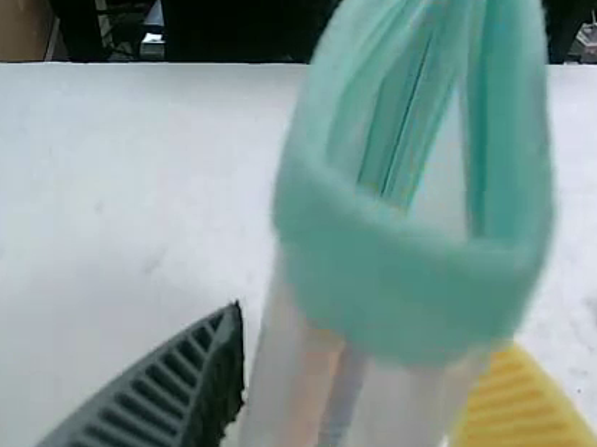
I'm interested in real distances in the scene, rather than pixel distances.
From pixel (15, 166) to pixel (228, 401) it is 13 in.
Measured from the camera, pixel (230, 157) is 16 in away.
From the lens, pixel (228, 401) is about 5 in away.
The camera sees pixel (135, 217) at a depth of 14 in.
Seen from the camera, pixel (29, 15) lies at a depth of 45 in.
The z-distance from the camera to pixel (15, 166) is 15 in.
